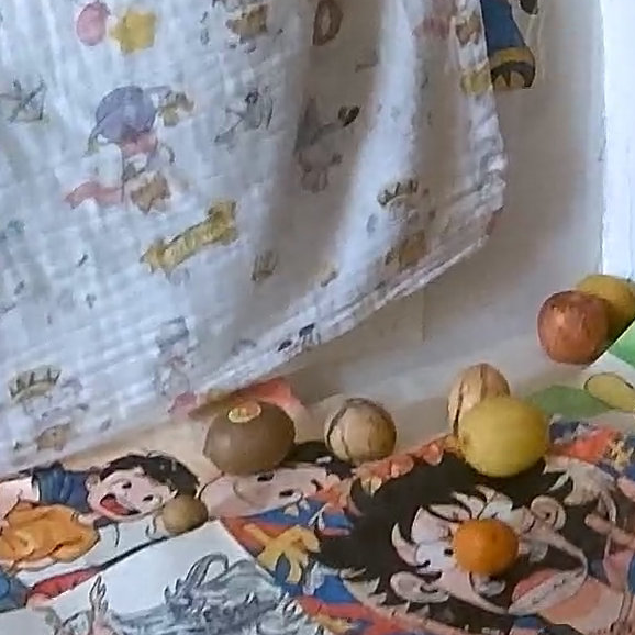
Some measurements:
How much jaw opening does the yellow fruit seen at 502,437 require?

6.2cm

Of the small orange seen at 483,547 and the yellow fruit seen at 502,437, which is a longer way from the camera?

the yellow fruit

